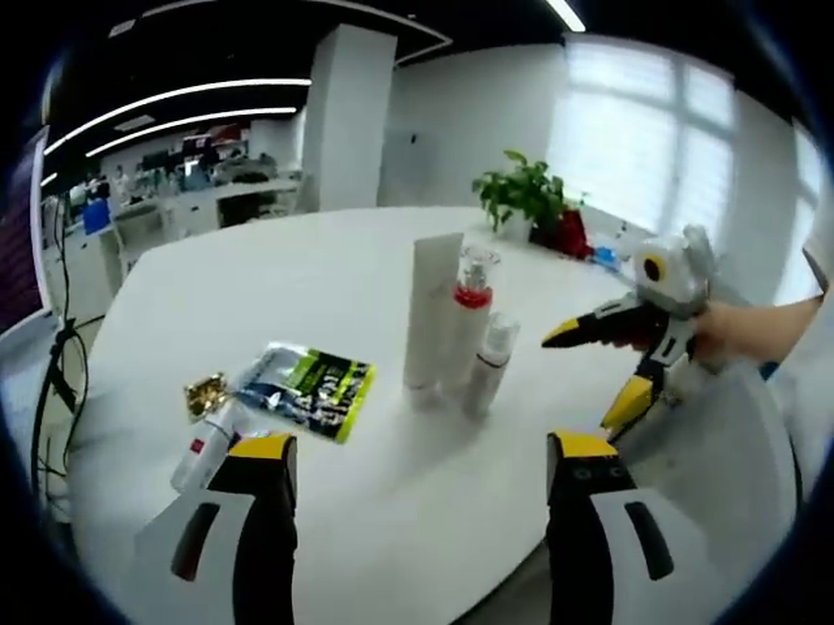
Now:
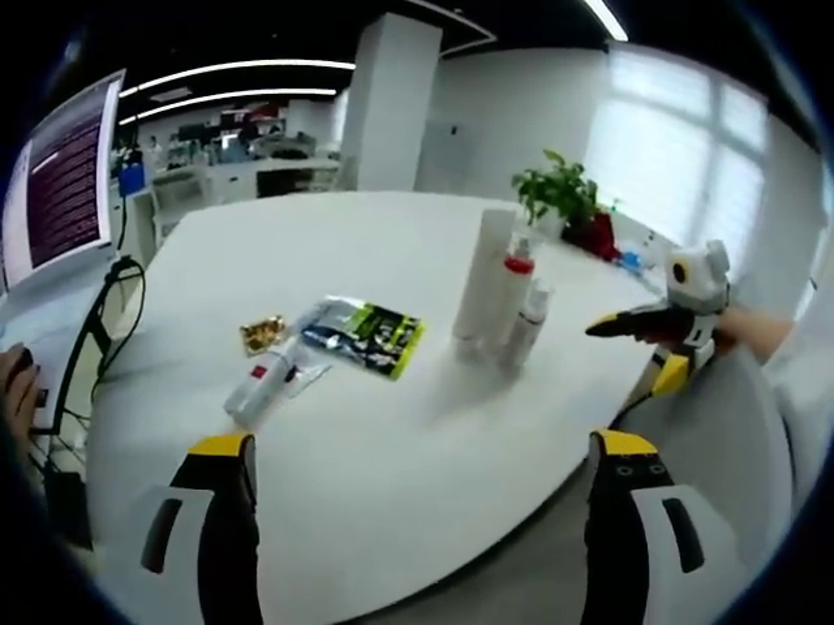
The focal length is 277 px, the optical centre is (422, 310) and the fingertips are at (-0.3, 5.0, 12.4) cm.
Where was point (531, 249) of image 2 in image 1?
[486, 276]
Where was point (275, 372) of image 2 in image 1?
[214, 444]
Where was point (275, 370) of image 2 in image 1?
[213, 442]
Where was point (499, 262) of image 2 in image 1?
[448, 298]
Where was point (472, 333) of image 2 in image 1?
[425, 381]
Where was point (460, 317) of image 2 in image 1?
[409, 364]
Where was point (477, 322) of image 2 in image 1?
[429, 367]
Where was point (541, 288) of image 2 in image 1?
[501, 325]
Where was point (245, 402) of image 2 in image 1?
[185, 481]
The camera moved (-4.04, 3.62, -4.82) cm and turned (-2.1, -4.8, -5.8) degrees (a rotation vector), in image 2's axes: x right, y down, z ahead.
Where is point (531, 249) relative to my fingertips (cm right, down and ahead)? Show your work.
Same point in image 1: (486, 276)
Lens distortion: too large to triangulate
Depth by eye ≈ 30.6 cm
Right of the camera ≈ 12.8 cm
Down from the camera ≈ -7.3 cm
From the fingertips = (right, down, depth) - fingertips = (12.8, -7.3, 30.6) - (-0.3, 5.0, 12.4) = (13.1, -12.3, 18.2) cm
Is that point where the fingertips would close? no
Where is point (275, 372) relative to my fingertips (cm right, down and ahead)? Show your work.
Same point in image 1: (214, 444)
Lens distortion: too large to triangulate
Depth by eye ≈ 25.0 cm
Right of the camera ≈ -15.0 cm
Down from the camera ≈ 6.3 cm
From the fingertips = (right, down, depth) - fingertips = (-15.0, 6.3, 25.0) - (-0.3, 5.0, 12.4) = (-14.7, 1.3, 12.6) cm
Is that point where the fingertips would close? no
